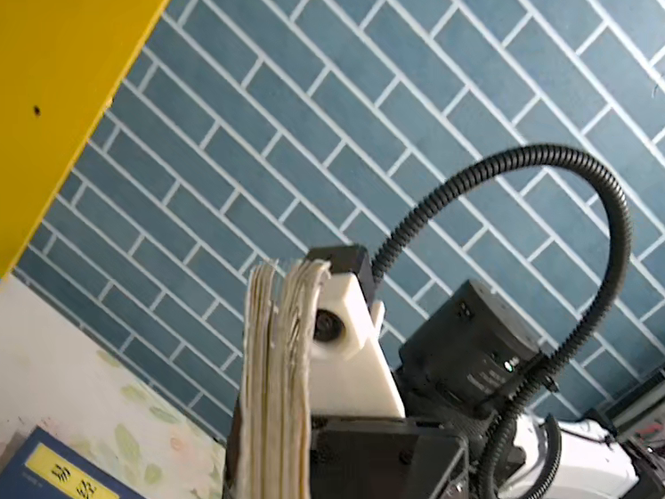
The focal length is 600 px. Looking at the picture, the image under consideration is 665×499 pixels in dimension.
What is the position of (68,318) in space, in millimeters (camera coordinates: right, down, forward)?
(-342, 83, 732)

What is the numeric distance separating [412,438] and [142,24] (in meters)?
0.31

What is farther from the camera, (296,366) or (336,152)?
(336,152)

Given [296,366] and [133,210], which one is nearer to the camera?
[296,366]

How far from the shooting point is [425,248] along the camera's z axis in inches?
30.13

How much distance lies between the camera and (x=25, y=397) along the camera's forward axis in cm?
57.9

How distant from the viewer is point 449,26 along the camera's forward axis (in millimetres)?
702

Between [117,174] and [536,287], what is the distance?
536 mm

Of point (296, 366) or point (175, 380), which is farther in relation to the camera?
point (175, 380)

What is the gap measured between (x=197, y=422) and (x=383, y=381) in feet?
1.88

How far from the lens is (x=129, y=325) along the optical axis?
2.647 ft

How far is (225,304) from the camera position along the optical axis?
795mm

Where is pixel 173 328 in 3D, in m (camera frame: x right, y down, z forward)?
(-0.224, 0.105, 0.805)

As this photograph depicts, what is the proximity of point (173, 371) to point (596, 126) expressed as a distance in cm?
58.9

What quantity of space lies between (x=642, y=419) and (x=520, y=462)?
470mm

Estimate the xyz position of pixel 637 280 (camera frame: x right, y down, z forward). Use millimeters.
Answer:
(359, 44, 774)

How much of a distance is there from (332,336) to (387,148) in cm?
50.7

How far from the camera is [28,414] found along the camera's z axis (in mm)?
564

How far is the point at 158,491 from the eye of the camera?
0.62 m

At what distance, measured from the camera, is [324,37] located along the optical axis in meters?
0.71

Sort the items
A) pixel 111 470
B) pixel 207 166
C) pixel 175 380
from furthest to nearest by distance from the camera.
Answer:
pixel 175 380 > pixel 207 166 > pixel 111 470

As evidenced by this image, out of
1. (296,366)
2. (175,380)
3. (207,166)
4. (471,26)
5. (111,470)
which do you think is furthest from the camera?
(175,380)

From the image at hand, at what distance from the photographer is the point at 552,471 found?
43.0cm
